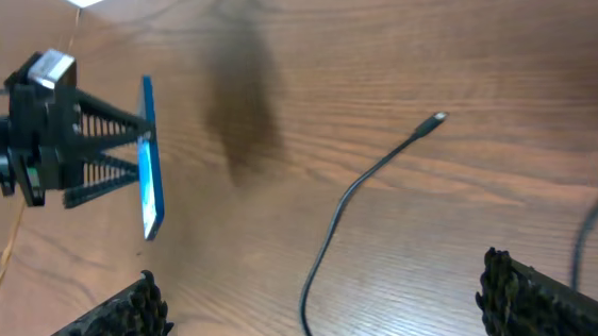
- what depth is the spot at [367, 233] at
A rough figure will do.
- 327 mm.
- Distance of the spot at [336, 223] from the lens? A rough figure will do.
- 348 mm.
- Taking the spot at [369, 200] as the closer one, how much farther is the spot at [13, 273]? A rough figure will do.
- 424 mm.
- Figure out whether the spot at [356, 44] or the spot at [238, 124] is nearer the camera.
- The spot at [356, 44].
